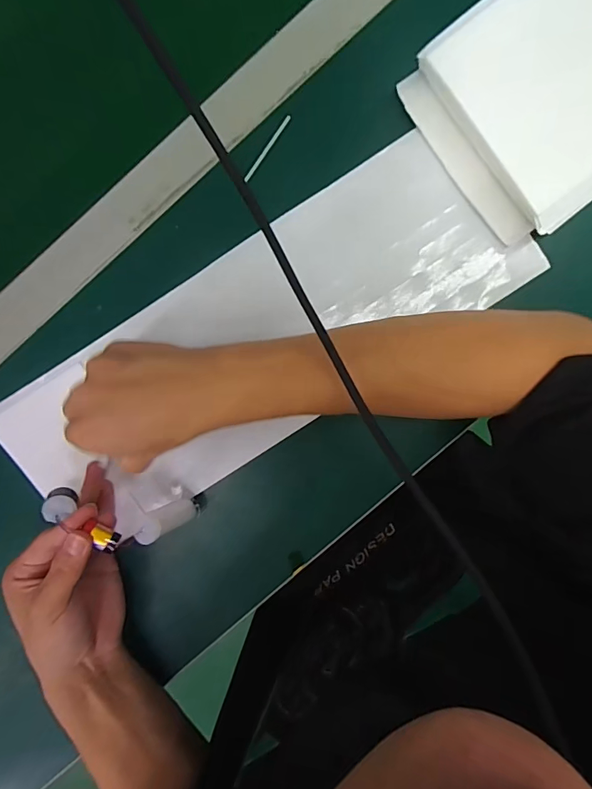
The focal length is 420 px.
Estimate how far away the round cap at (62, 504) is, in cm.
30.8
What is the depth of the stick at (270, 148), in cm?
33.8
